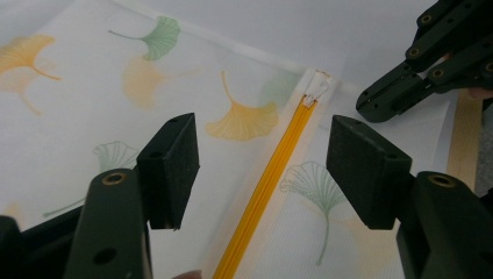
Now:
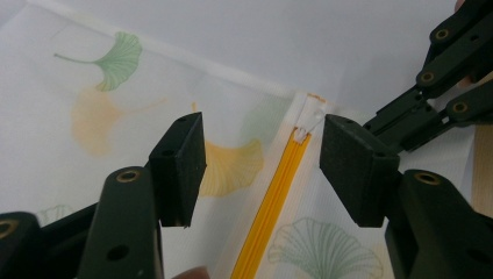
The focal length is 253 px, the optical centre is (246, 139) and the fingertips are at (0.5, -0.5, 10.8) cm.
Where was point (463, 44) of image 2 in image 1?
[442, 26]
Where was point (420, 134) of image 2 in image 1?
[408, 96]
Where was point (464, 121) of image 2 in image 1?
[442, 85]
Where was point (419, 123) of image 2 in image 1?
[406, 87]
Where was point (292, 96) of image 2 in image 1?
[302, 72]
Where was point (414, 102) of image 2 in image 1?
[403, 71]
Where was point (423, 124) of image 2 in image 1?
[410, 88]
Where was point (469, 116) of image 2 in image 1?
[445, 80]
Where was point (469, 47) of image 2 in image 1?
[446, 27]
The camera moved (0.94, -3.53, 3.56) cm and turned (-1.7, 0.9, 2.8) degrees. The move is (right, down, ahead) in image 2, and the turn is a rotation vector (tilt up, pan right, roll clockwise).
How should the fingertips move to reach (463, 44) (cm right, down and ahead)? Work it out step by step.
Same point in image 1: (442, 26)
Lens distortion: small
Without the rotation = (442, 26) rotated by (1.7, -0.9, -2.8) degrees = (433, 9)
Parallax in y = 9 - 44 = -35 px
Pixels from centre = 9 - 139 = -130 px
Depth = (focal length * move down - pixels from centre * move ahead) / parallax = (253 * (-3.53) - (-130) * 3.56) / (-35) = (-893.09 - (-462.8)) / (-35) = -430.29 / (-35) = 12.3 cm
Right of the camera = (x - centre x) * depth / focal length = (463 - 246) * 12.3 / 253 = 10.5 cm
Down from the camera = (y - centre y) * depth / focal length = (44 - 139) * 12.3 / 253 = -4.6 cm
Offset = (right, down, depth) - fingertips = (10.5, -4.6, 12.3) - (0.5, -0.5, 10.8) = (10.0, -4.1, 1.5) cm
Would the fingertips close on that exact spot? no
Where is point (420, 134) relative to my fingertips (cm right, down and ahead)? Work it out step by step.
Same point in image 1: (408, 96)
Lens distortion: small
Without the rotation = (408, 96) rotated by (1.7, -0.9, -2.8) degrees = (401, 81)
Parallax in y = 81 - 134 = -53 px
Pixels from centre = 81 - 139 = -58 px
Depth = (focal length * move down - pixels from centre * move ahead) / parallax = (253 * (-3.53) - (-58) * 3.56) / (-53) = (-893.09 - (-206.48)) / (-53) = -686.61 / (-53) = 13.0 cm
Right of the camera = (x - centre x) * depth / focal length = (420 - 246) * 13.0 / 253 = 8.9 cm
Down from the camera = (y - centre y) * depth / focal length = (134 - 139) * 13.0 / 253 = -0.3 cm
Offset = (right, down, depth) - fingertips = (8.9, -0.3, 13.0) - (0.5, -0.5, 10.8) = (8.4, 0.2, 2.2) cm
Would the fingertips close on that exact spot? no
